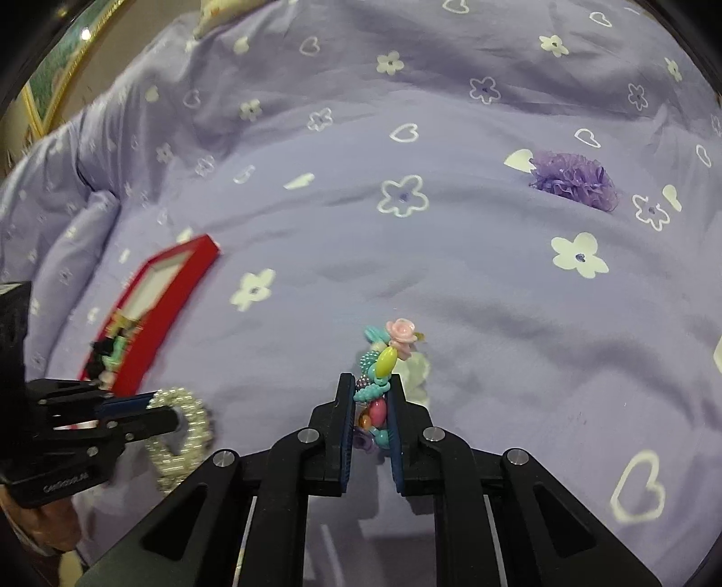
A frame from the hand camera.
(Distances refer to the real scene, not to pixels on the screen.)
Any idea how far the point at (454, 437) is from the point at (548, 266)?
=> 128 mm
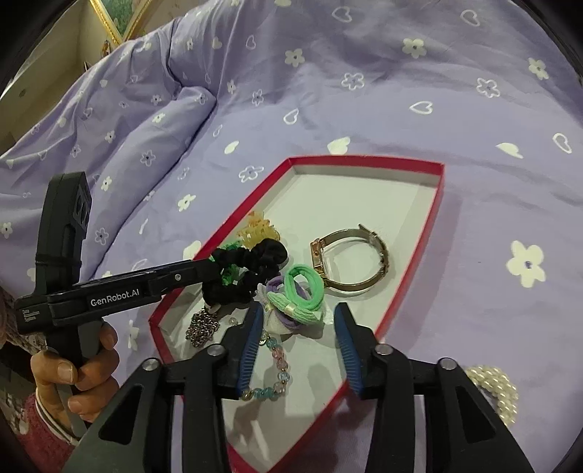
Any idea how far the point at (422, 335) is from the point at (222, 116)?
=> 655 mm
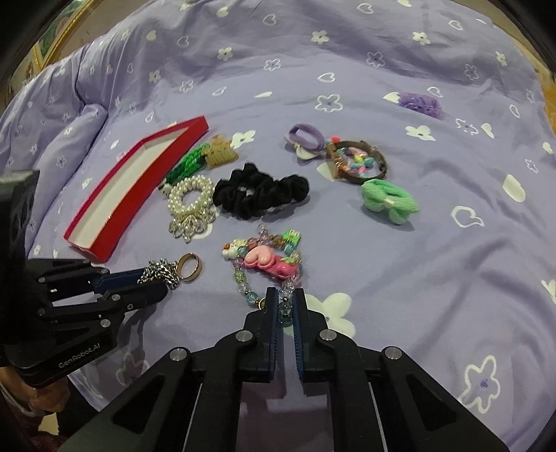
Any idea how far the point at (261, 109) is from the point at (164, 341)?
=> 352 mm
